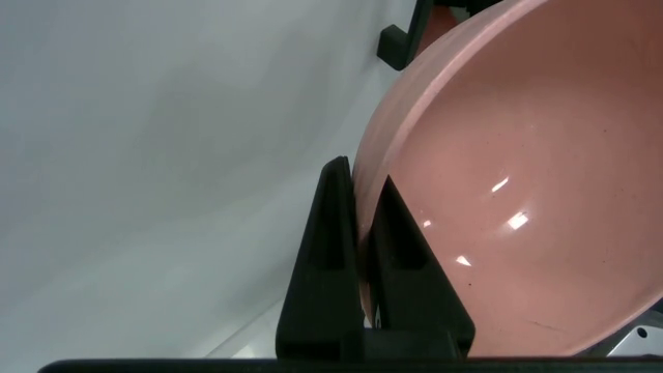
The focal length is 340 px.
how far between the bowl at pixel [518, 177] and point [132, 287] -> 23.2 cm
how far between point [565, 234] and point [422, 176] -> 7.7 cm
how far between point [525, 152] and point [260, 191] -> 16.2 cm
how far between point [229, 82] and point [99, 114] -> 5.1 cm
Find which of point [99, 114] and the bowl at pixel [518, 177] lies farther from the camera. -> The bowl at pixel [518, 177]
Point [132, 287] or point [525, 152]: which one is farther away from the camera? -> Point [132, 287]
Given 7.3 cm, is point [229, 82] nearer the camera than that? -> No
